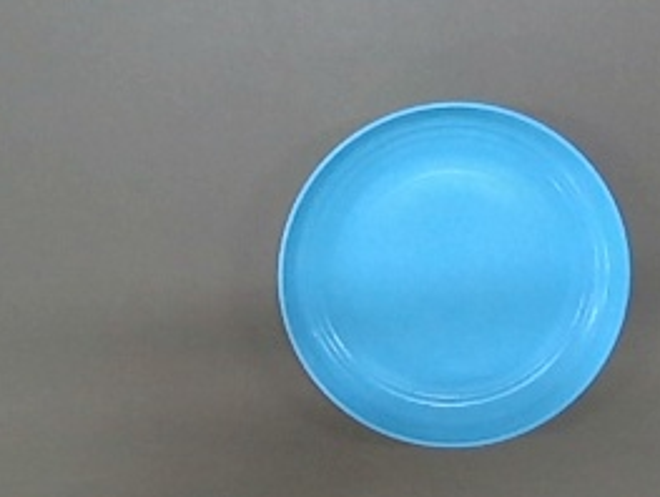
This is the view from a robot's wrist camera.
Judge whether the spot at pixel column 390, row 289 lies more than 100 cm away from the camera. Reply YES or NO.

NO.

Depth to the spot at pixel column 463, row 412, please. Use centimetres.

56.7

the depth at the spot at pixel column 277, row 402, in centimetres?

58.6

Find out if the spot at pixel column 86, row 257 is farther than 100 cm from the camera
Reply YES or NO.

NO.

